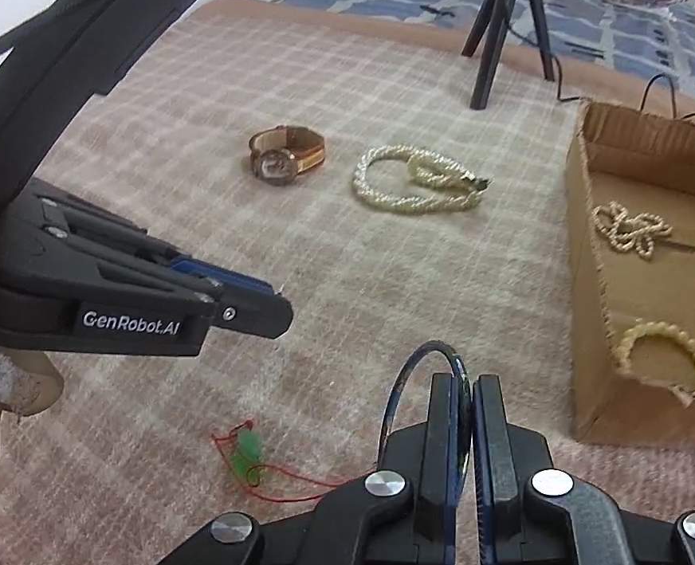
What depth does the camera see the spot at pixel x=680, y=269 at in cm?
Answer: 28.3 centimetres.
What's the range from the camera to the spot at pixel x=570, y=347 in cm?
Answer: 25.4 centimetres.
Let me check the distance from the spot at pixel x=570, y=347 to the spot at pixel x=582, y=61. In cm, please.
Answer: 47.5 centimetres.
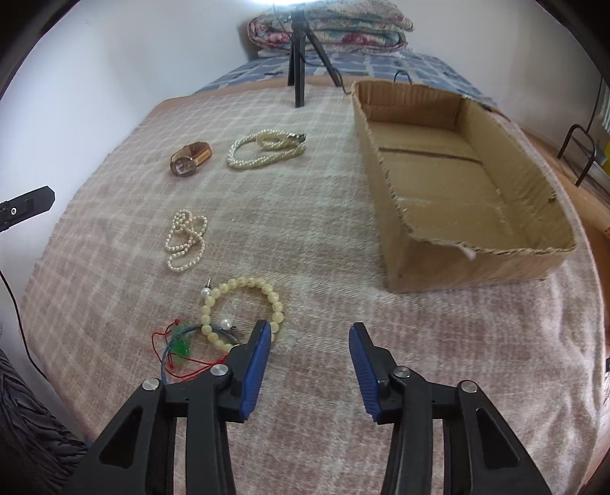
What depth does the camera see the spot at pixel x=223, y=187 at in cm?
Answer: 23.1 centimetres.
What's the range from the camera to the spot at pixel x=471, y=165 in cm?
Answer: 21.2 centimetres.
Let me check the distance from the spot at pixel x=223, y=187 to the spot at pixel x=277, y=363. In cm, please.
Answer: 18.6 centimetres.
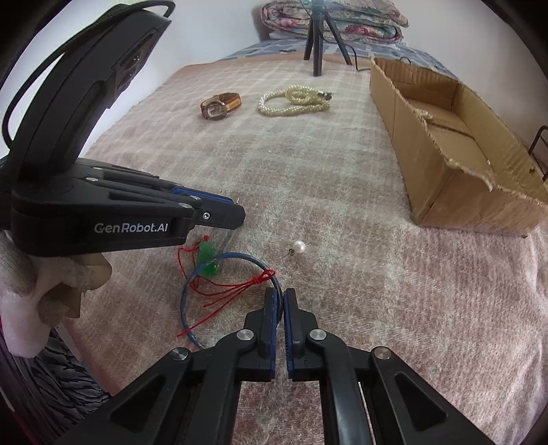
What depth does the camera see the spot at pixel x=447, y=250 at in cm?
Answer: 12.1 centimetres.
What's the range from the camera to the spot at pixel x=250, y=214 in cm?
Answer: 16.2 centimetres.
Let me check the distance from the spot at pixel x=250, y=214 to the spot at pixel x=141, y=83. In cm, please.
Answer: 62.4 centimetres.
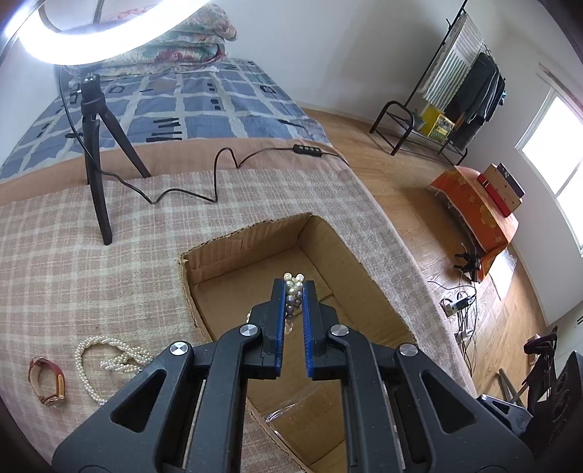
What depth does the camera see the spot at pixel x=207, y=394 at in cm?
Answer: 4.5 centimetres.
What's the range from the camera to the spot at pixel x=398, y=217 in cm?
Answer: 106.5 centimetres.
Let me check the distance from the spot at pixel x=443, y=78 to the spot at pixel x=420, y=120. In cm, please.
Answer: 46.0 centimetres.
